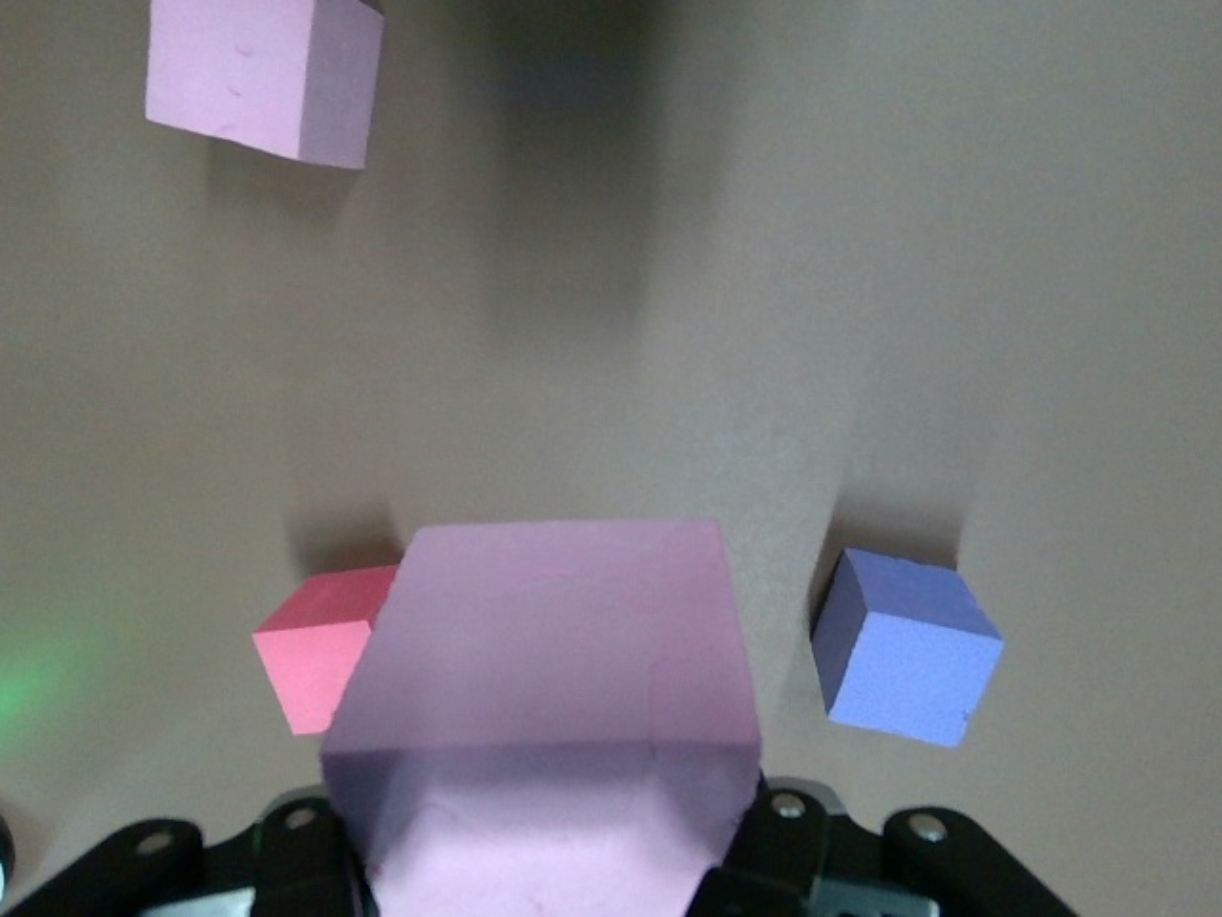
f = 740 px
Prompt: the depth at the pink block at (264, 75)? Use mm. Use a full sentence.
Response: From the viewpoint of this photo, the pink block at (264, 75) is 261 millimeters away.

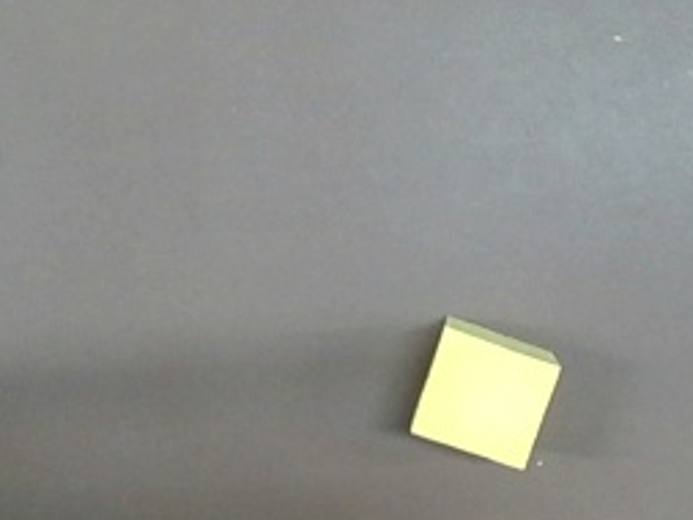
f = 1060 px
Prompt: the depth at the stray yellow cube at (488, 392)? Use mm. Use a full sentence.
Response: From the viewpoint of this photo, the stray yellow cube at (488, 392) is 545 millimeters away.

